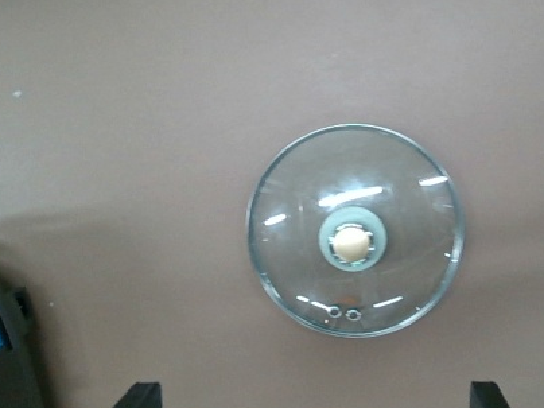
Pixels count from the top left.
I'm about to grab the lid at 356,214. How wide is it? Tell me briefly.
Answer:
The span of the lid at 356,214 from edge to edge is 9.4 in.
